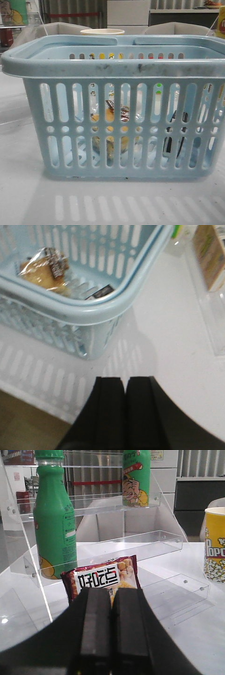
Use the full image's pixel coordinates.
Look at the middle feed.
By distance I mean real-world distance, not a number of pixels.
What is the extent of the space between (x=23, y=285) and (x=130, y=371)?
0.22 meters

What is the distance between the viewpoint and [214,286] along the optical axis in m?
0.45

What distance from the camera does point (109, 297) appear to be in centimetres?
21.6

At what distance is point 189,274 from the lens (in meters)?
0.49

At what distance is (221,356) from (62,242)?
1.167 ft

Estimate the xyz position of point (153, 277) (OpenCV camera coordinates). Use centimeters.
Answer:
(8.8, -12.8, 48.6)

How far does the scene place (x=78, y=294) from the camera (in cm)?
44.3

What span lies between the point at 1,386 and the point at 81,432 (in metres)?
0.33

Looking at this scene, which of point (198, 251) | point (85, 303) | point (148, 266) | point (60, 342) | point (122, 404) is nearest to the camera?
point (122, 404)

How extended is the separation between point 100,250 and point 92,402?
36.5cm

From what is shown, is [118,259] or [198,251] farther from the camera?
[198,251]

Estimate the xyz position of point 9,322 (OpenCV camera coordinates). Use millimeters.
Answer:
(-164, -24, 375)

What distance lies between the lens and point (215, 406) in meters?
0.36

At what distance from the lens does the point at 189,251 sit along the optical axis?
0.52 meters

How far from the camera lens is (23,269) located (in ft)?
1.31

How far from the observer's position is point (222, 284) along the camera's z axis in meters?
0.48

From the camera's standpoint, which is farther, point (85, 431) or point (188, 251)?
point (188, 251)
